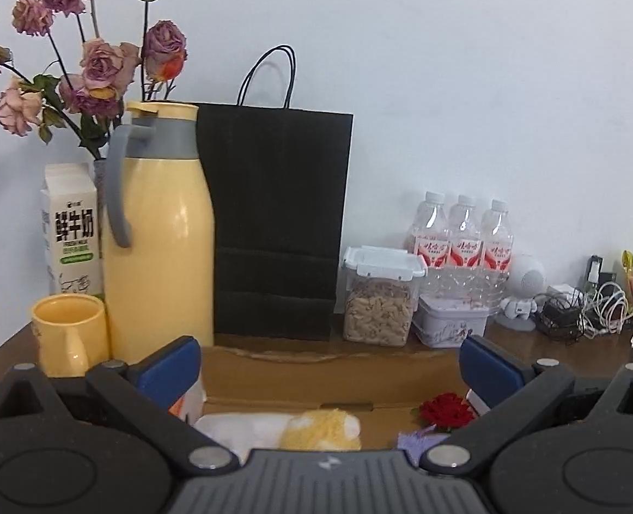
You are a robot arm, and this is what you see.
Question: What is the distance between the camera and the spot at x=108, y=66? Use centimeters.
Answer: 40.0

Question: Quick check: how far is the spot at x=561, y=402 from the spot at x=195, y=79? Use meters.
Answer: 0.674

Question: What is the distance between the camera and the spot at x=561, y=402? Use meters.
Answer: 0.079

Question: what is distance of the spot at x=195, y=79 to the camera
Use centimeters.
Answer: 60.8

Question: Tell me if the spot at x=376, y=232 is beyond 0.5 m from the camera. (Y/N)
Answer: Y

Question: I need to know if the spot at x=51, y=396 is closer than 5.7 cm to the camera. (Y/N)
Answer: N

